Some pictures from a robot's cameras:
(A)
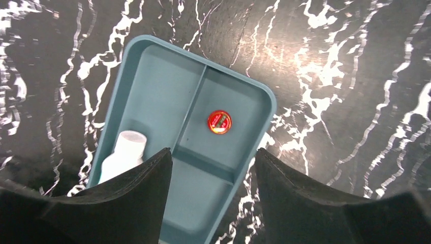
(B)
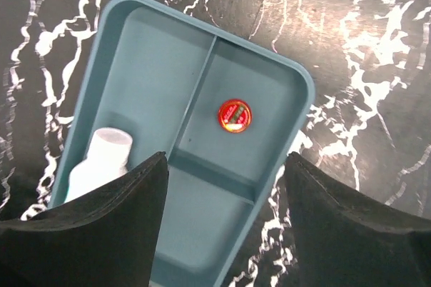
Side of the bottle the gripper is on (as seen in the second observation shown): right
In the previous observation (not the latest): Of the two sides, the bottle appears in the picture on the left.
